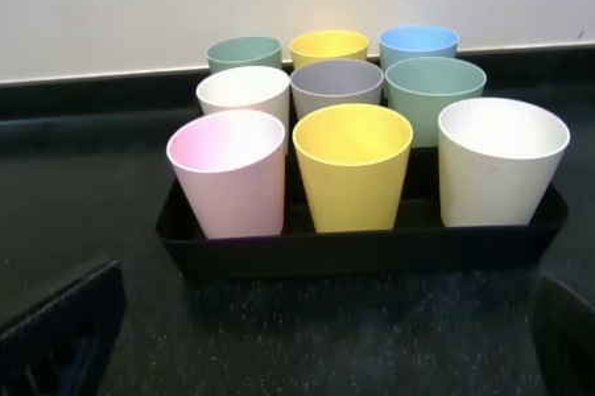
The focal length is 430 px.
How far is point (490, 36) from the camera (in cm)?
47.1
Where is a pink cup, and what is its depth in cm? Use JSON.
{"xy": [228, 172], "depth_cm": 24.2}
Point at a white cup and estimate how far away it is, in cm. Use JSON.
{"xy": [499, 159], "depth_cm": 23.6}
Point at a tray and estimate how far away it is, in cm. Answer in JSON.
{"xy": [354, 252], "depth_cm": 27.2}
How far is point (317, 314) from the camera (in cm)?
26.5
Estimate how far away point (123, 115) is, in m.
0.514
